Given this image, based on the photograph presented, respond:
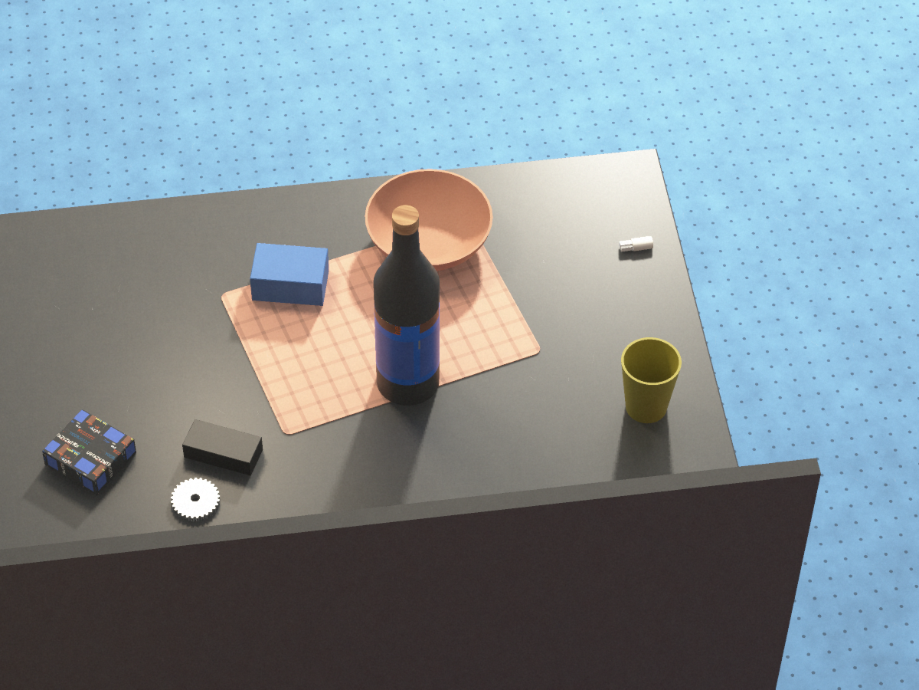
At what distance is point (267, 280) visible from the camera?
302.1cm

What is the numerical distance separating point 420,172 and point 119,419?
50.5cm

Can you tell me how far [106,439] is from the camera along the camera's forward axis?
288.7 centimetres

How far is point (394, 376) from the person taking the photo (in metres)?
2.916

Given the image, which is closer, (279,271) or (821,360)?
(279,271)

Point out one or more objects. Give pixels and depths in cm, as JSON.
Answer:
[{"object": "block", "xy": [289, 274], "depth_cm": 302.5}, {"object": "gear", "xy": [198, 507], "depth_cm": 285.3}]

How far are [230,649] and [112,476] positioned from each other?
13.24 inches

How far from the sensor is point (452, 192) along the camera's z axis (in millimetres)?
3133

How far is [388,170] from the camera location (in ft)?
13.170

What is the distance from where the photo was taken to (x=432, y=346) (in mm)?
2889

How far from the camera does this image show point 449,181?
10.268 ft

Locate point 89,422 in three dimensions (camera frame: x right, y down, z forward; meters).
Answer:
(-0.434, 0.091, 2.902)

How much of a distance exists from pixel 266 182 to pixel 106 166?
0.264 m

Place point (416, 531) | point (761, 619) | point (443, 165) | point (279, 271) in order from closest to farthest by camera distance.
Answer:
point (416, 531), point (761, 619), point (279, 271), point (443, 165)

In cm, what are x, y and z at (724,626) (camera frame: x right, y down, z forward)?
(29.6, 31.4, 275.3)

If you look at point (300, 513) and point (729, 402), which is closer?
point (300, 513)

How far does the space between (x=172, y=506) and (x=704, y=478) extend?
666mm

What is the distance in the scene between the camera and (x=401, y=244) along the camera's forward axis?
276.0 centimetres
